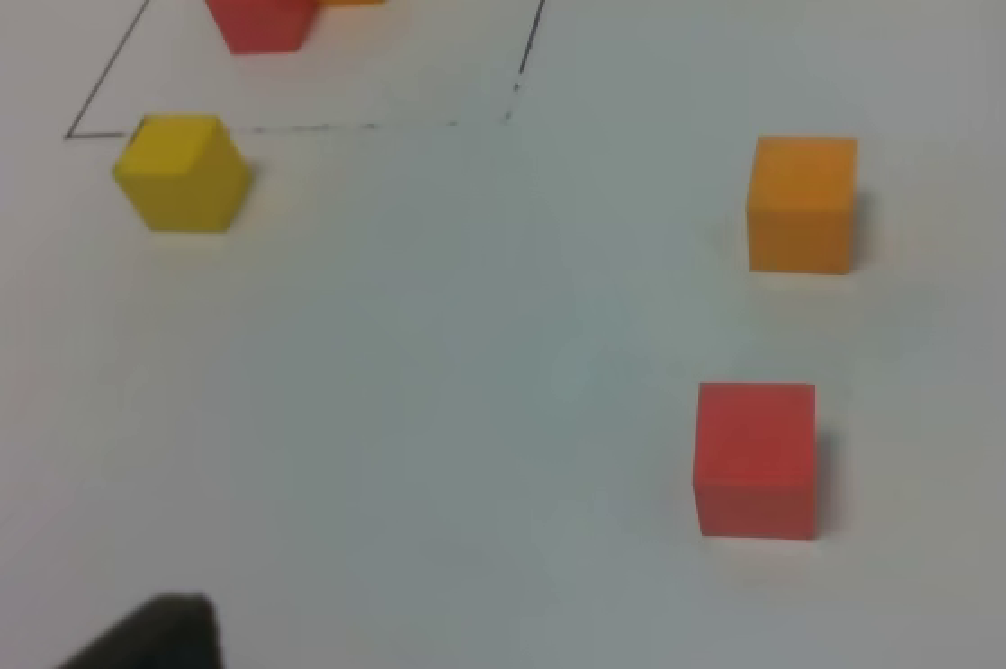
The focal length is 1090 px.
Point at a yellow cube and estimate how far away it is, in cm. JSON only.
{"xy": [182, 169], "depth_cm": 50.0}
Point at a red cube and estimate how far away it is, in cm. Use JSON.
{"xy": [756, 457], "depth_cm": 36.6}
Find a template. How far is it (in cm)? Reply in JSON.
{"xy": [423, 60], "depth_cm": 58.9}
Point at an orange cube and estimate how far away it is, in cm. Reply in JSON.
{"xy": [805, 202], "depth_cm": 42.9}
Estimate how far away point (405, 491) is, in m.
0.423
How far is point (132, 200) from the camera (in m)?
0.520
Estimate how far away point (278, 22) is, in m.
0.588
